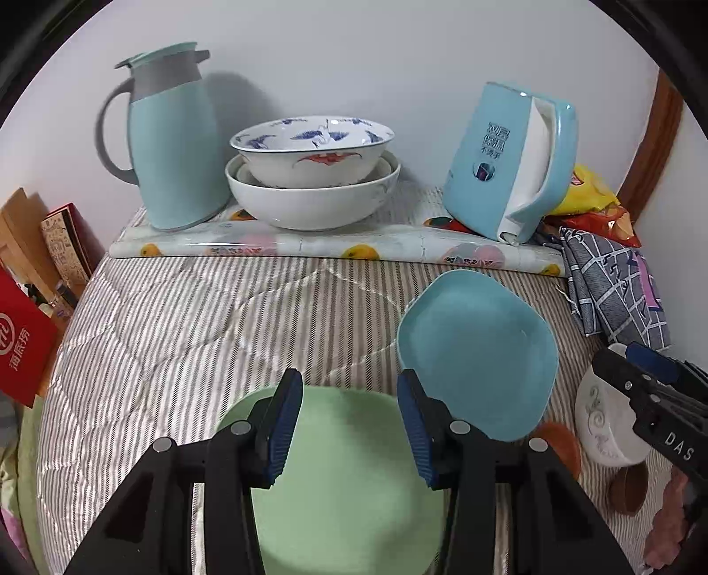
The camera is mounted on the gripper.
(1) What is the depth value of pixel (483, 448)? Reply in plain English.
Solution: 6.5 cm or so.
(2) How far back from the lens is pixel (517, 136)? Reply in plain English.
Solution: 20.7 cm.
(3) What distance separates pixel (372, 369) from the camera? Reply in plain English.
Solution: It's 21.0 cm away.
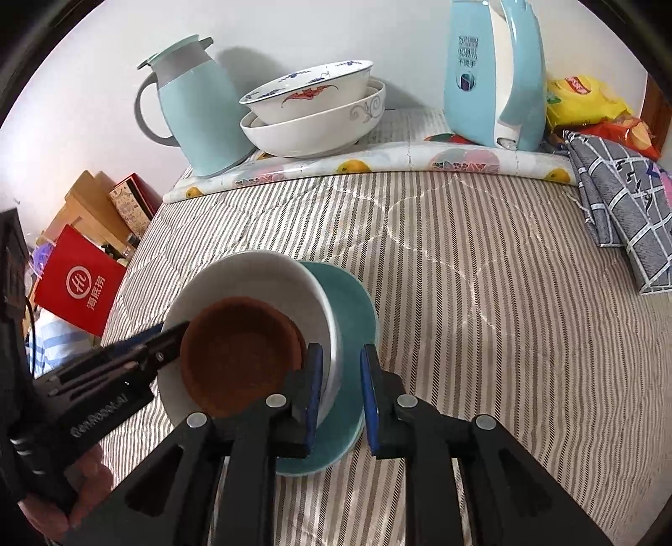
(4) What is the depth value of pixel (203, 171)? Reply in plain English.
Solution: 34.6 cm or so.
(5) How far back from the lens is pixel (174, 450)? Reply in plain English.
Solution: 5.1 cm.
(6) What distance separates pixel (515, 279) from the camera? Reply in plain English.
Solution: It's 17.9 cm away.
